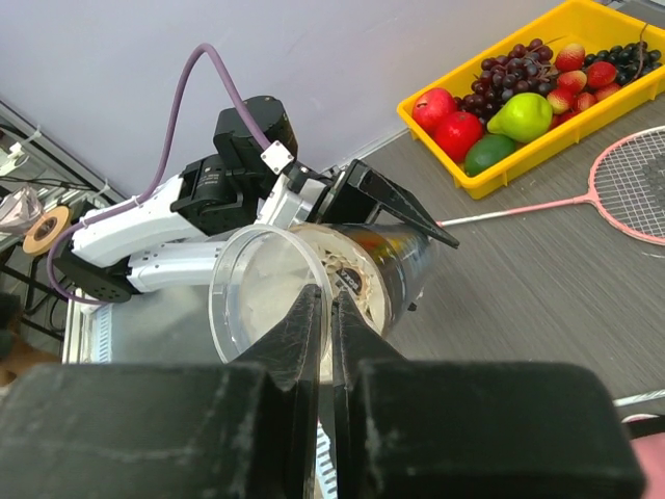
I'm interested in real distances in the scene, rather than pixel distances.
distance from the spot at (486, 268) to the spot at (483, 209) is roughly 4 inches
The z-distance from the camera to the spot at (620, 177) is 22 inches.
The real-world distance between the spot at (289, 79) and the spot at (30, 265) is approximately 85 inches.
